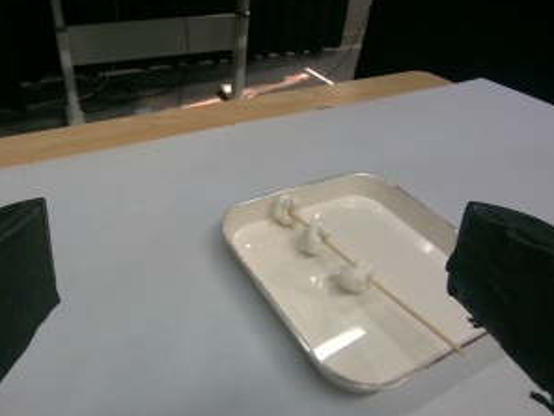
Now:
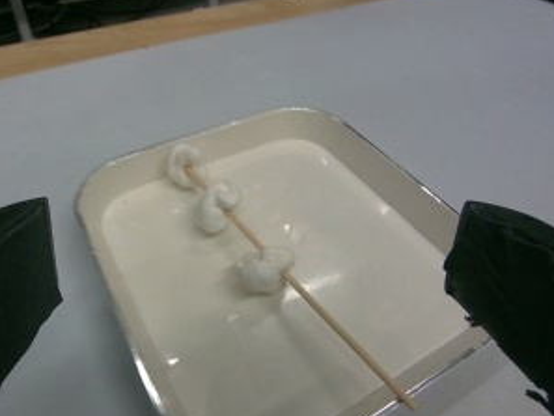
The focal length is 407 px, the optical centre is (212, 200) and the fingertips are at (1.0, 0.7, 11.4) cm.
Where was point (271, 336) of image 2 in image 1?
[361, 319]
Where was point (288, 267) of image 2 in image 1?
[372, 274]
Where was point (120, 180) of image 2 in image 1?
[243, 217]
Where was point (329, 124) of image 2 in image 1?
[383, 185]
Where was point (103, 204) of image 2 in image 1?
[233, 233]
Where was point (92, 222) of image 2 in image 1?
[230, 244]
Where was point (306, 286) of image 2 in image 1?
[386, 286]
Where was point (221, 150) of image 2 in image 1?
[308, 200]
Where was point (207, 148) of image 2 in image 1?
[301, 198]
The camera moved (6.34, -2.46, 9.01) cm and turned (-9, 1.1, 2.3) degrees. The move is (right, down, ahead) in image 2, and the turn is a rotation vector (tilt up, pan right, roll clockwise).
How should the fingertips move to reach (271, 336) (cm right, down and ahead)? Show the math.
In image 1: (361, 319)
Lens distortion: small
Corrected for the turn = (361, 319) rotated by (9, -1.1, -2.3) degrees = (351, 246)
Disparity in y = 246 - 336 = -90 px
Pixels from centre = 246 - 200 = 46 px
Depth = (focal length * move down - pixels from centre * move ahead) / disparity = (407 * (-2.46) - 46 * 9.01) / (-90) = (-1001.22 - 414.46) / (-90) = -1415.68 / (-90) = 15.7 cm
Right of the camera = (x - centre x) * depth / focal length = (271 - 212) * 15.7 / 407 = 2.3 cm
Down from the camera = (y - centre y) * depth / focal length = (336 - 200) * 15.7 / 407 = 5.2 cm
Offset = (right, down, depth) - fingertips = (2.3, 5.2, 15.7) - (1.0, 0.7, 11.4) = (1.3, 4.5, 4.3) cm
Would closing now pinch that exact spot? no
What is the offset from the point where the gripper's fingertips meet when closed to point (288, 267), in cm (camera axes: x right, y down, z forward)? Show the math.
In image 1: (372, 274)
Lens distortion: small
Corrected for the turn = (372, 274) rotated by (9, -1.1, -2.3) degrees = (362, 203)
Disparity in x = 362 - 288 = 74 px
Pixels from centre = 362 - 212 = 150 px
Depth = (focal length * move right - pixels from centre * move ahead) / disparity = (407 * 6.34 - 150 * 9.01) / 74 = (2580.38 - 1351.5) / 74 = 1228.88 / 74 = 16.6 cm
Right of the camera = (x - centre x) * depth / focal length = (288 - 212) * 16.6 / 407 = 3.1 cm
Down from the camera = (y - centre y) * depth / focal length = (267 - 200) * 16.6 / 407 = 2.7 cm
Offset = (right, down, depth) - fingertips = (3.1, 2.7, 16.6) - (1.0, 0.7, 11.4) = (2.1, 2.0, 5.2) cm
Would closing now pinch that exact spot? no
